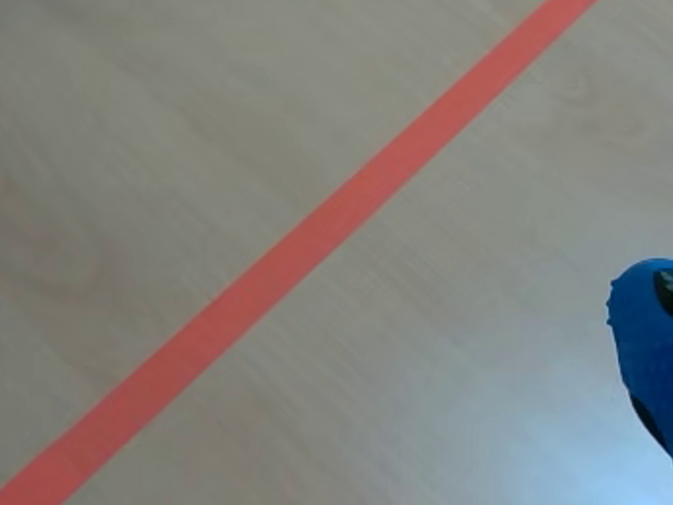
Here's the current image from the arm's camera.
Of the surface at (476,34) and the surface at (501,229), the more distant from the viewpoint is the surface at (476,34).
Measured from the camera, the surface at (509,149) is 36.5 cm away.
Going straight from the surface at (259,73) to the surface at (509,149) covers 12.9 cm.
